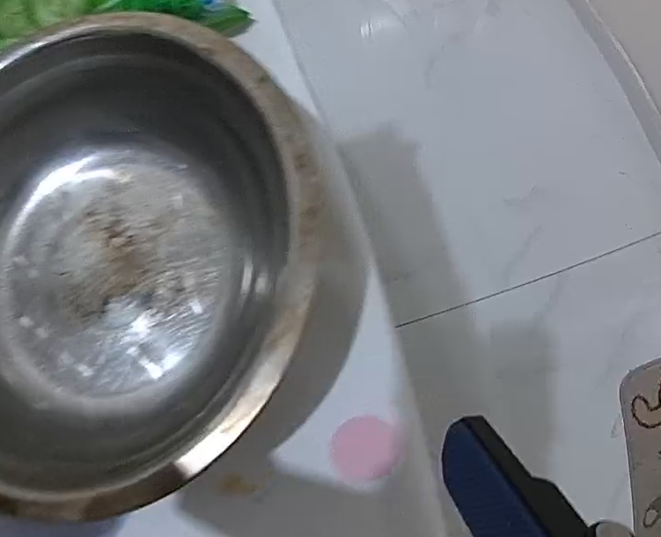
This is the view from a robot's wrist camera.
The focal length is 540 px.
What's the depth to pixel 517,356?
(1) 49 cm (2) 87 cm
(2)
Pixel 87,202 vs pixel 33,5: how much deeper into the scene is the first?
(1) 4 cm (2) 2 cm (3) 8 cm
(1)
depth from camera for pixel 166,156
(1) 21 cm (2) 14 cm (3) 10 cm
(1)
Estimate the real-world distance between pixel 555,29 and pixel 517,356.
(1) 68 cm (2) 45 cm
(1)
